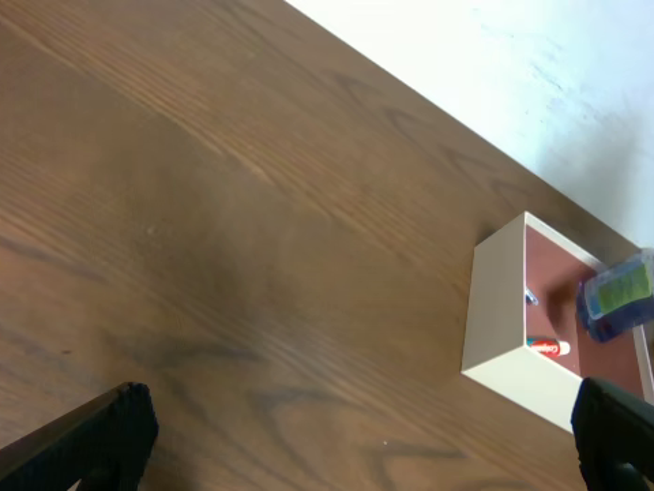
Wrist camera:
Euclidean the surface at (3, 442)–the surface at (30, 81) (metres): 0.311
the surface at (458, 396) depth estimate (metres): 0.453
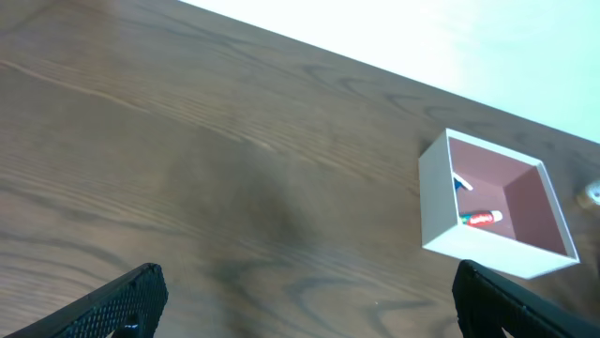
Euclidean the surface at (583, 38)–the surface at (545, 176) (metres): 0.325
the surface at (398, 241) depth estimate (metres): 0.482
